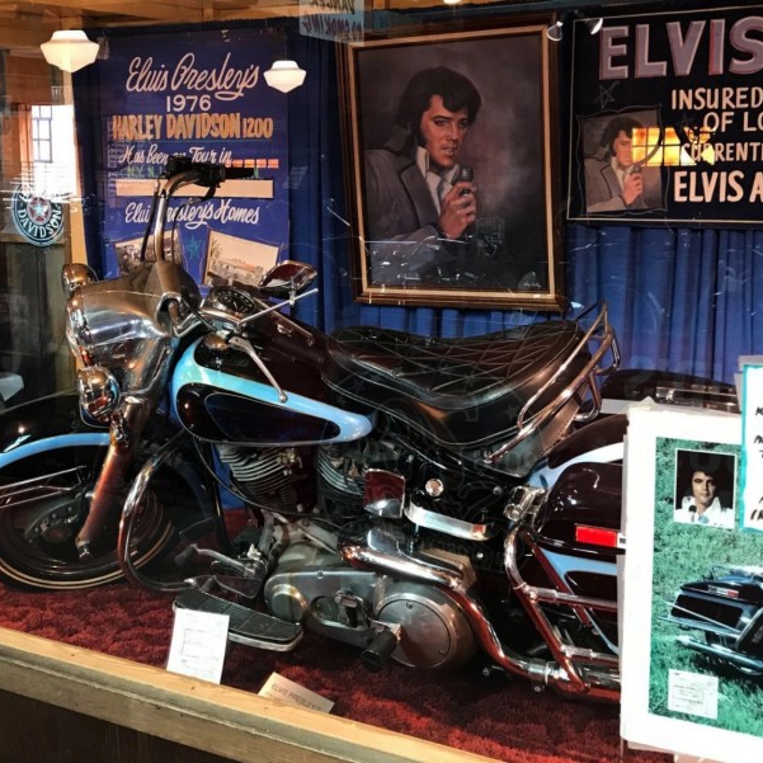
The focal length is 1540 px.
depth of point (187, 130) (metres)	4.36
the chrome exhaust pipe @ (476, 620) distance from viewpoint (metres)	4.07
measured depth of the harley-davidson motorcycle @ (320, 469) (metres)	4.33
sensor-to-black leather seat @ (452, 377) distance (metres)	3.98
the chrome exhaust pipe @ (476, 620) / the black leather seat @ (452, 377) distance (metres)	0.65
